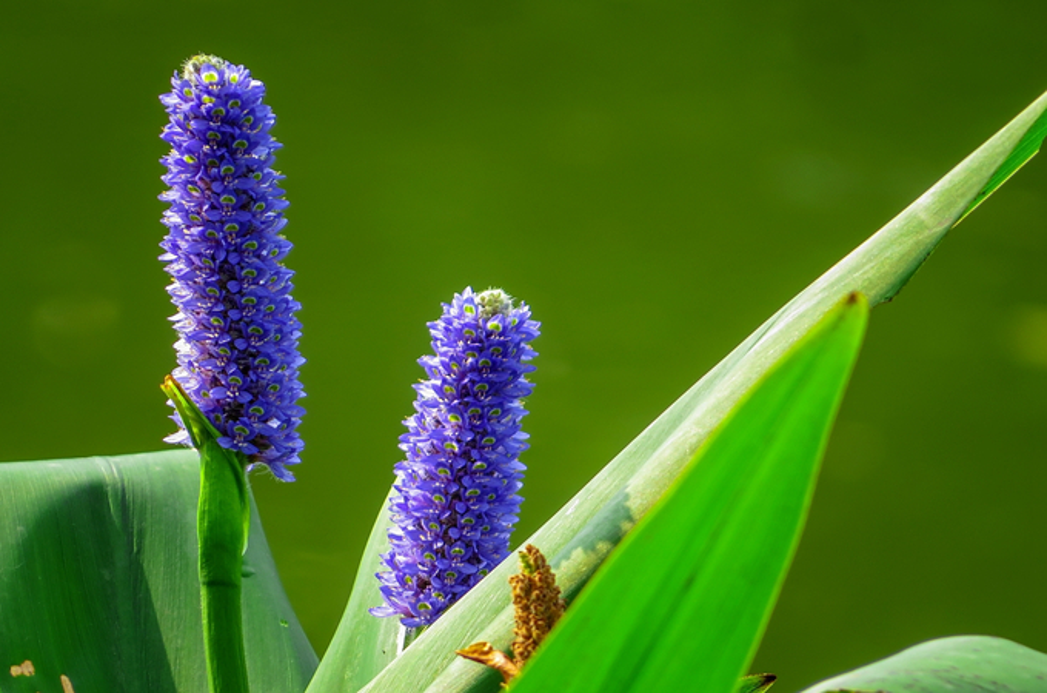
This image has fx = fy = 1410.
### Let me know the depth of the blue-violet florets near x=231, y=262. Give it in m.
It's 0.369 m away.

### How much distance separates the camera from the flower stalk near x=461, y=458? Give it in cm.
I'd say 36.1 cm.

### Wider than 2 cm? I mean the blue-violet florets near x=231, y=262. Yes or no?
Yes.

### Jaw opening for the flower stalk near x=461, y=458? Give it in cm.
Maybe 3.2 cm.

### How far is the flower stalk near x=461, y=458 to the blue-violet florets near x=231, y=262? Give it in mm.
~79 mm

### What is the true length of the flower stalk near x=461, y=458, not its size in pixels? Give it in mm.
It's about 89 mm long.

